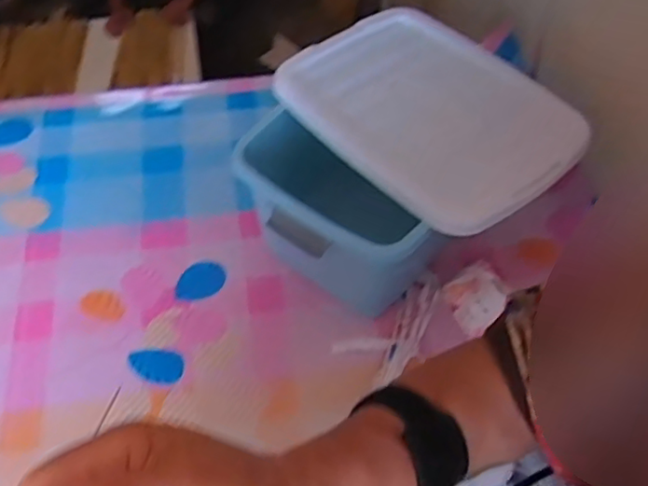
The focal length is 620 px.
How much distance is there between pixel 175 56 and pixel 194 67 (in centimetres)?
7.8

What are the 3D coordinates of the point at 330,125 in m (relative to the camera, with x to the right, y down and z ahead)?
(0.009, -0.159, 0.844)

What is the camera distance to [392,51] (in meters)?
0.948

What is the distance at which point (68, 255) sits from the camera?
1027 millimetres

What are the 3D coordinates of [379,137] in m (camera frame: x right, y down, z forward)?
(0.074, -0.140, 0.832)

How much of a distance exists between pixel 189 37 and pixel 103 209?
3.828ft

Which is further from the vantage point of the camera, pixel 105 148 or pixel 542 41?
pixel 105 148

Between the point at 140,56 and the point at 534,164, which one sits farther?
the point at 140,56

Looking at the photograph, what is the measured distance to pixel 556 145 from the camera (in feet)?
2.640

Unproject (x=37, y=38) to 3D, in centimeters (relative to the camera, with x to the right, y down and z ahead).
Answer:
(-92.7, -66.2, 199.4)

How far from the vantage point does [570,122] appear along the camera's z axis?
32.27 inches

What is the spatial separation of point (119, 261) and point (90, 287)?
61 millimetres

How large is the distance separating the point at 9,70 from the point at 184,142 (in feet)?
3.774

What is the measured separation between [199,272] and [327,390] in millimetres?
280

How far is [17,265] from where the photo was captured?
1.010 metres

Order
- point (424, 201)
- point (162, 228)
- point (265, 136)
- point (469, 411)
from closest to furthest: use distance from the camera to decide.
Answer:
point (469, 411) < point (424, 201) < point (265, 136) < point (162, 228)

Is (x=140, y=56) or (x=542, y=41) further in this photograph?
(x=140, y=56)

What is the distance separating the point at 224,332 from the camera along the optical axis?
953mm

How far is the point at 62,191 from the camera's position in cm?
108.3

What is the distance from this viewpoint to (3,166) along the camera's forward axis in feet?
3.629

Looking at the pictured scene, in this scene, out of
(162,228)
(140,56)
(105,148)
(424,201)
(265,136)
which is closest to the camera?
(424,201)

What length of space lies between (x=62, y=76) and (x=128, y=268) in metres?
1.330

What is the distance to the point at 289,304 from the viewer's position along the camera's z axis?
0.967m
